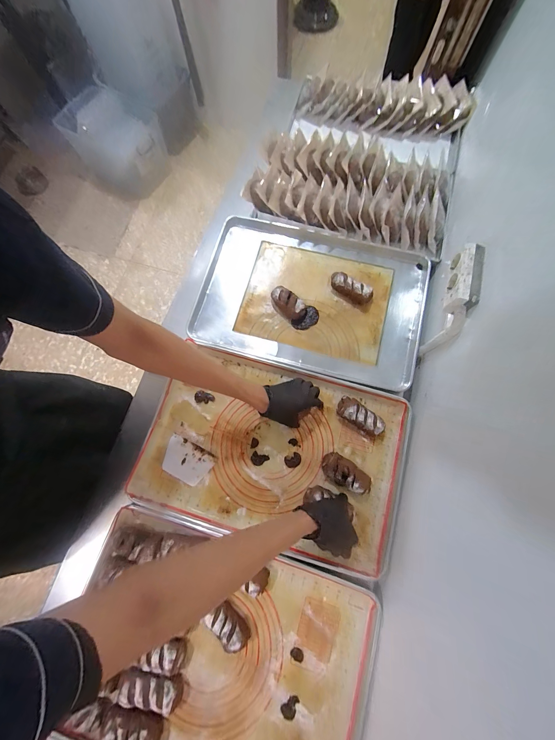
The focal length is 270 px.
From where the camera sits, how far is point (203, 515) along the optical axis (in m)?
0.615

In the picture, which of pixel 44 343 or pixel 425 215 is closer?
pixel 425 215

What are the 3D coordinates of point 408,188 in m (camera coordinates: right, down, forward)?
(0.350, -0.483, 0.717)

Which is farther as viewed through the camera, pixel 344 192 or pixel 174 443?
pixel 344 192

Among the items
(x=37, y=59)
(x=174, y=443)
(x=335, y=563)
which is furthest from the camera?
(x=37, y=59)

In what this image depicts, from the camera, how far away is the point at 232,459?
0.644m

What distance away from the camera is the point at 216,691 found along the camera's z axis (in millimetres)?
526

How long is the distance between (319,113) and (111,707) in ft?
5.182

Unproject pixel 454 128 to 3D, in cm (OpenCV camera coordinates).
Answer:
(54.5, -74.6, 83.1)

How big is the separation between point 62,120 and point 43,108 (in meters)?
0.136

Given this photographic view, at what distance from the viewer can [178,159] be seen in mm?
1727

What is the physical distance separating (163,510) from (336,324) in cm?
62.1

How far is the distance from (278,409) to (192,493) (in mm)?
293

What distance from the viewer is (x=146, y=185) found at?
5.123 ft

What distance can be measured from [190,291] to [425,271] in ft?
4.454

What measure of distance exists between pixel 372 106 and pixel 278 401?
38.76 inches

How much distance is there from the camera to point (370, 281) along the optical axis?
29.97 inches

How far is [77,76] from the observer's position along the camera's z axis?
4.716 feet

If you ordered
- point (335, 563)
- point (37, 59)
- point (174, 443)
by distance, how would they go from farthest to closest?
point (37, 59), point (174, 443), point (335, 563)

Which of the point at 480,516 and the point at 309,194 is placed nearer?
the point at 480,516

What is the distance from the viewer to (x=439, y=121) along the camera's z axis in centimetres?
83.3

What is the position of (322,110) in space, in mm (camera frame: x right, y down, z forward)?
(141, -814, 845)

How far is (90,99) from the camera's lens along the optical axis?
4.777 feet
